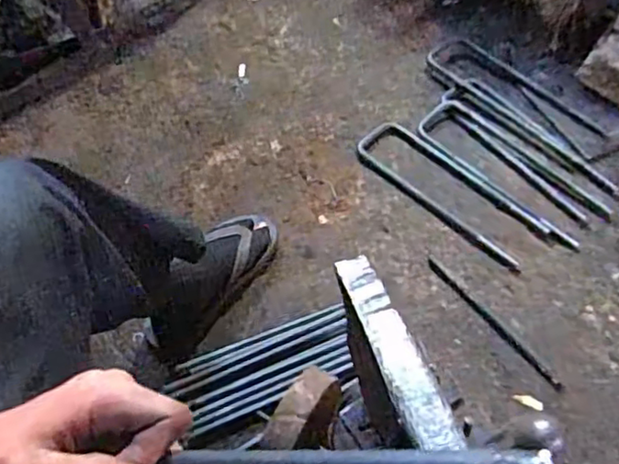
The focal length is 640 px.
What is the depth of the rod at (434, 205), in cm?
114.8
